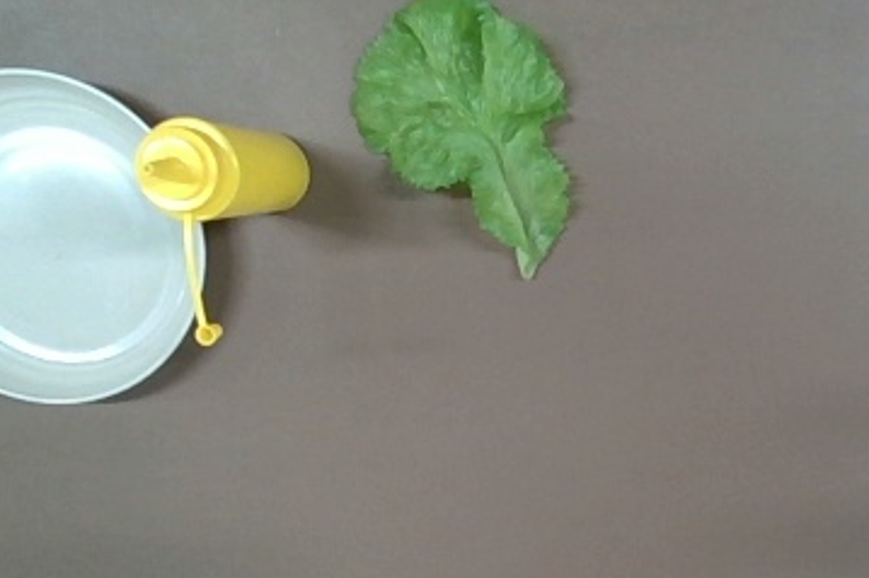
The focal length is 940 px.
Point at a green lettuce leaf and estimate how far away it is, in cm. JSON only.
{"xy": [458, 88], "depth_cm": 55.4}
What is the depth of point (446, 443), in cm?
62.2
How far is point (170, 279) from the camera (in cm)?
58.9
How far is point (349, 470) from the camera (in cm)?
62.8
